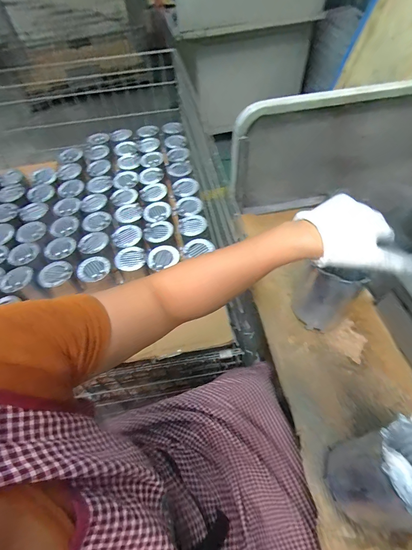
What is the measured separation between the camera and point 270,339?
0.48 m

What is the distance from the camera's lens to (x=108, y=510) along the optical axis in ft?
0.72

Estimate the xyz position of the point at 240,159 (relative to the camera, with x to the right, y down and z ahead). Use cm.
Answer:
(6.5, -22.0, 53.9)

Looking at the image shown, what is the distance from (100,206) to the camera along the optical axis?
95.3cm

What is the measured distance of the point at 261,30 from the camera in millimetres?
1574

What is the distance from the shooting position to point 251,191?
652 mm

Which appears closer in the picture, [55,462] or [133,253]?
[55,462]

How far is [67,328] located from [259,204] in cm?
53.8

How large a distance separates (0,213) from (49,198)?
0.16m

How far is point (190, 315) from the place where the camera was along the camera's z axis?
14.79 inches

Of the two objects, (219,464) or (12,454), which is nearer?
(12,454)

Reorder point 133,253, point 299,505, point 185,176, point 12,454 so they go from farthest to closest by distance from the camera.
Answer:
point 185,176
point 133,253
point 299,505
point 12,454

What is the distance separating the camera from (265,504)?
473mm

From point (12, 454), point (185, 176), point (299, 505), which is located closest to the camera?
point (12, 454)

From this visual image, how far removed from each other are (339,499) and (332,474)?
25 millimetres

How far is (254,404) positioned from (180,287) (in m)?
0.36

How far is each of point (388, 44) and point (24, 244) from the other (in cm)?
176.4

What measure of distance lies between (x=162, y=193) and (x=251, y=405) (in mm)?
710

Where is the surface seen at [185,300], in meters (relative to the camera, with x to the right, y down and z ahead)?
(-0.026, 0.032, 0.357)

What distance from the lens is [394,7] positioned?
123.2cm

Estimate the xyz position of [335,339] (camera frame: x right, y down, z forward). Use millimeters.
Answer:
(215, 108, 472)

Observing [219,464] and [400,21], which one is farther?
[400,21]

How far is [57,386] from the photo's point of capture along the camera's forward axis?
244 mm
